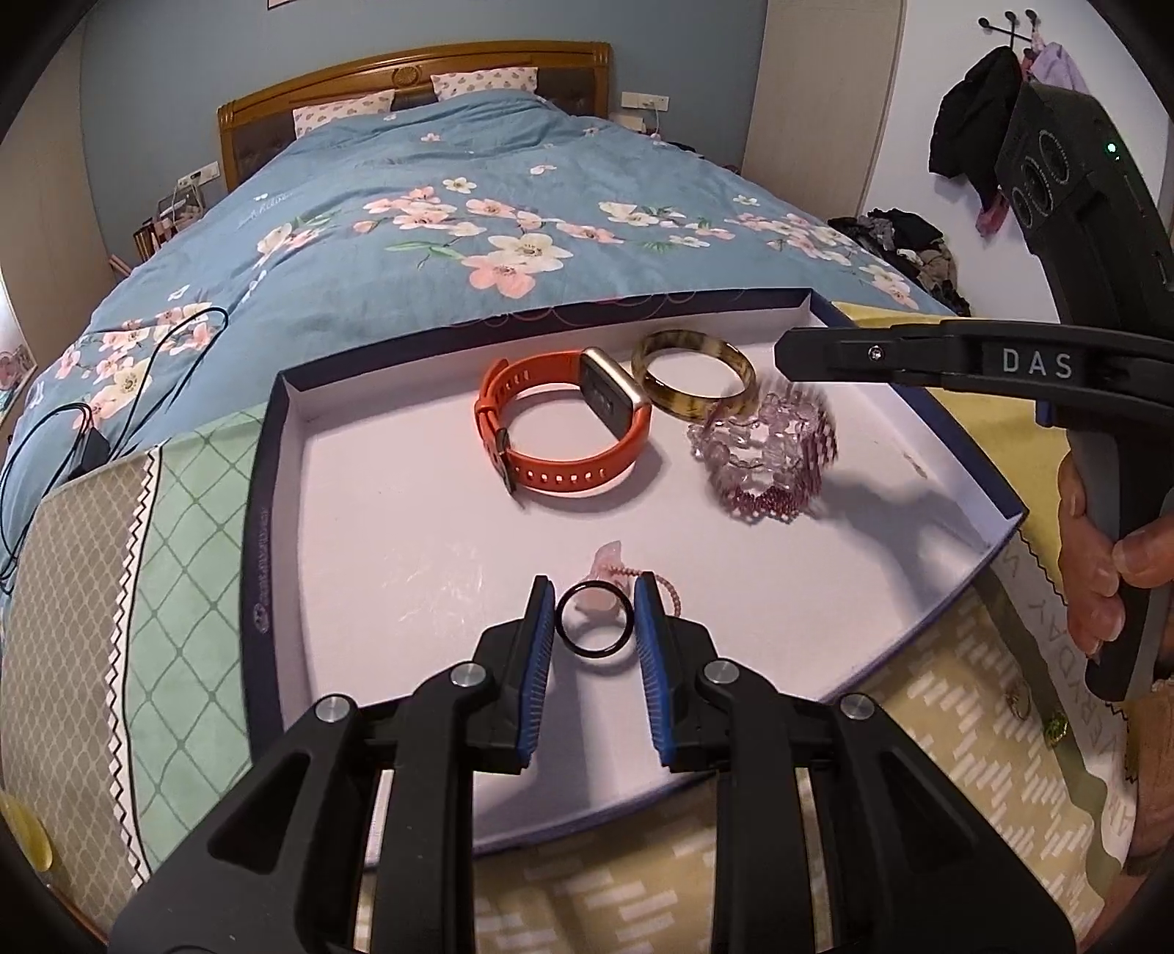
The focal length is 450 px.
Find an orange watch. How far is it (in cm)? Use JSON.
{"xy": [609, 389], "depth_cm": 17.8}
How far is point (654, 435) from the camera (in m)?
0.189
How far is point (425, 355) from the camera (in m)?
0.186
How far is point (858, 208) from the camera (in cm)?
146.9
